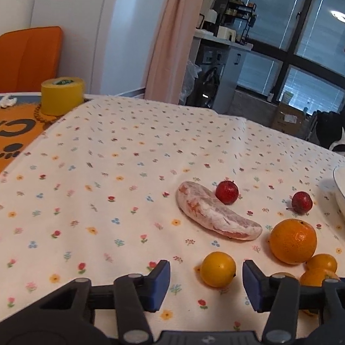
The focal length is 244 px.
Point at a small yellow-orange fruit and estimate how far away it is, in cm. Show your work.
Location: (218, 269)
Endpoints: (207, 286), (227, 254)
Apparent size = sqrt((227 - 207)^2 + (286 - 254)^2) = 38 px
Actual size: about 2.7 cm
Depth = focal length * actual size / apparent size = 244 * 2.7 / 38 = 17.3 cm
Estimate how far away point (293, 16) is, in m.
1.965
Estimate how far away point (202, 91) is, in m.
1.696
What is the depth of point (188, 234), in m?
0.207
